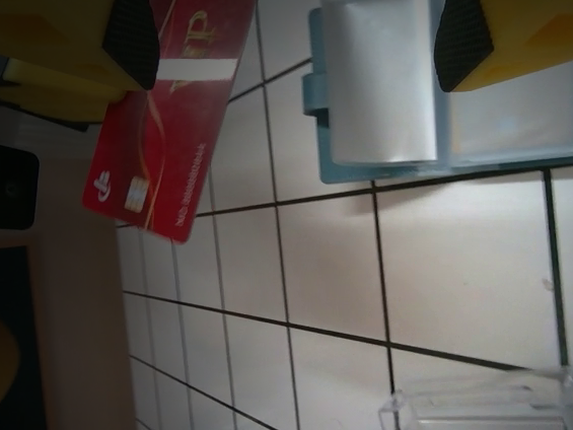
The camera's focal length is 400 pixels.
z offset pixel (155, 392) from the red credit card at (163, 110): 0.422 meters.
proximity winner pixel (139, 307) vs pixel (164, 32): Pixel (164, 32).
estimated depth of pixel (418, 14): 0.207 meters.
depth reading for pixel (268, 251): 0.343 meters.
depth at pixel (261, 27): 0.328 meters.
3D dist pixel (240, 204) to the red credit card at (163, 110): 0.231 meters.
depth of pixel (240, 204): 0.369 meters.
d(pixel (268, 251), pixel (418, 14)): 0.210 meters.
